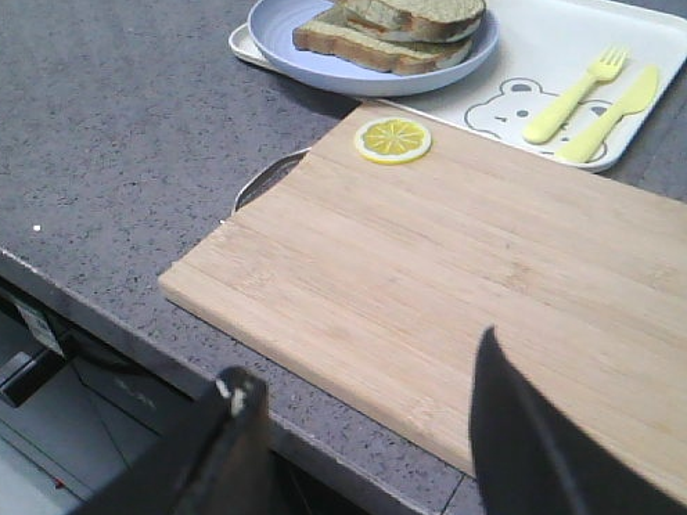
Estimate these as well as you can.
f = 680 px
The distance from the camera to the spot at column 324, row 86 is 55.4 cm.
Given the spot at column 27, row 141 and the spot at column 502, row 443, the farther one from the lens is the spot at column 27, row 141.
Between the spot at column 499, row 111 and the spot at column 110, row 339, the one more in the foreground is the spot at column 110, row 339.
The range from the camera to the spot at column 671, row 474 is 32.1 cm.
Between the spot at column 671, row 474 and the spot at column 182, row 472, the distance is 30.3 cm.
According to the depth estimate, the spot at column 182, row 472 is 8.1 cm from the camera.
